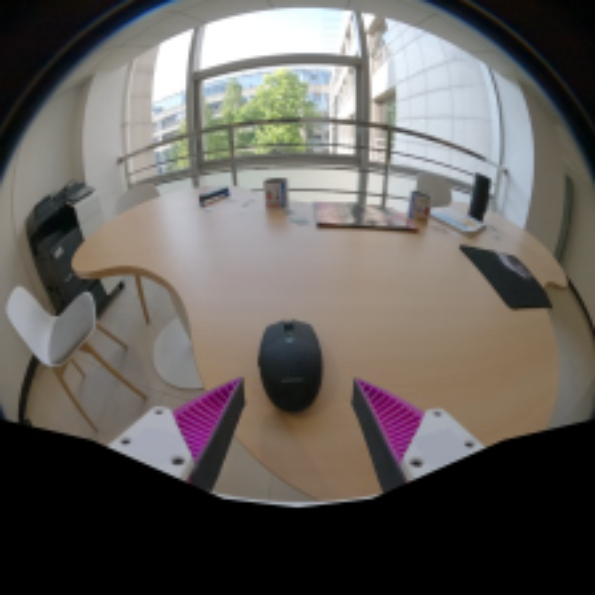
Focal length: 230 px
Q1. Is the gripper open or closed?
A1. It is open.

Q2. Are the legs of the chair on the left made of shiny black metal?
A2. No, the chair's legs are light brown and look like wood.

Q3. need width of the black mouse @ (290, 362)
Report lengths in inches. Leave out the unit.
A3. 2.2

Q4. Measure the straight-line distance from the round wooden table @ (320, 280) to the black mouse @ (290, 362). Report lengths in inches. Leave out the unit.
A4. 7.4

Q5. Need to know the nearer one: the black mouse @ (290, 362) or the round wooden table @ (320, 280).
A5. black mouse

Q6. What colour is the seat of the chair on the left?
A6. The seat of the chair is white.

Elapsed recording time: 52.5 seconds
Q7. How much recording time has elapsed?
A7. The elapsed recording time is 52.5 seconds.

